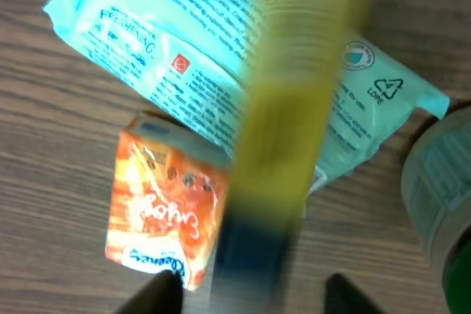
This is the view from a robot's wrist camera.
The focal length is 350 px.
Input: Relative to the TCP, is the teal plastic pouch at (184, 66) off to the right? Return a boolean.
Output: false
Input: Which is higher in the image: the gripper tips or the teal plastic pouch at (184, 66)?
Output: the teal plastic pouch at (184, 66)
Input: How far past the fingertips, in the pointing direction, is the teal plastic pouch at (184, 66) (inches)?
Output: 1.9in
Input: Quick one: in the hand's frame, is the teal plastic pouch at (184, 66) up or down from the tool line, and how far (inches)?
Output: up 2.0in
